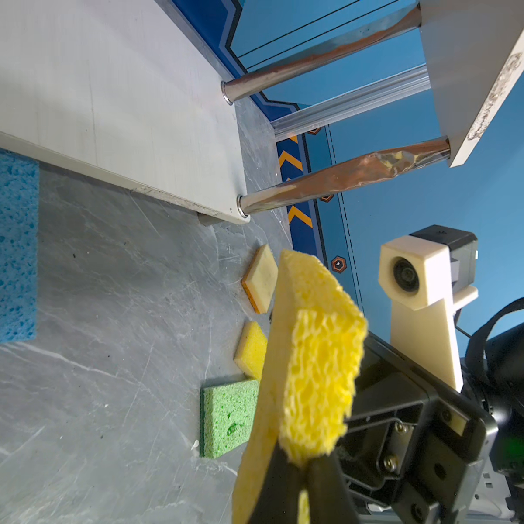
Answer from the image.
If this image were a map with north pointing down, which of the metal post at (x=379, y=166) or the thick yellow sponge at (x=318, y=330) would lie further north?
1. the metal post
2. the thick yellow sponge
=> 2. the thick yellow sponge
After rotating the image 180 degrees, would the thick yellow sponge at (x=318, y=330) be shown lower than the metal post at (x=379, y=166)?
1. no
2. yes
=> 1. no
